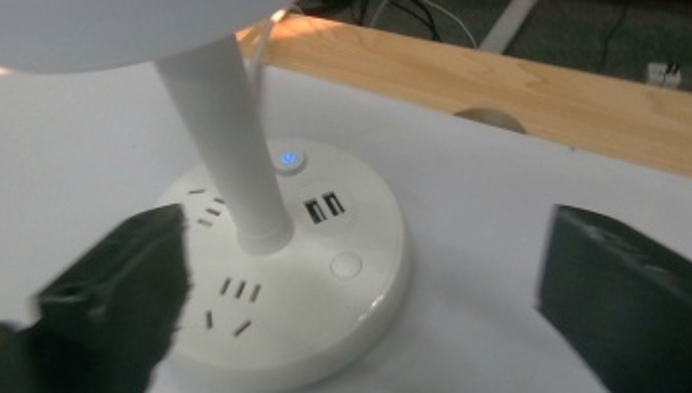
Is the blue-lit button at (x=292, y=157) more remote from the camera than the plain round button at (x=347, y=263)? yep
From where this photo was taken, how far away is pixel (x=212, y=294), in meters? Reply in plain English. Relative to the camera, pixel (x=212, y=294) sits at a depth of 0.168 meters.
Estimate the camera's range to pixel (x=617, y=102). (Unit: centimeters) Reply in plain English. Pixel (x=617, y=102) appears at a camera distance of 29.7 centimeters.
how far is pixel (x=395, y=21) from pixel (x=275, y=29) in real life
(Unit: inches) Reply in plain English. Measured in 3D, the distance from pixel (x=275, y=29) to pixel (x=395, y=21) is 47.5 inches.
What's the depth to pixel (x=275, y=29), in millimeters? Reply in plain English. In this image, the depth of pixel (x=275, y=29) is roughly 382 millimeters.
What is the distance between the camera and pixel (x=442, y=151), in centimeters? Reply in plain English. The z-distance from the camera to pixel (x=442, y=151) is 24.9 centimeters.
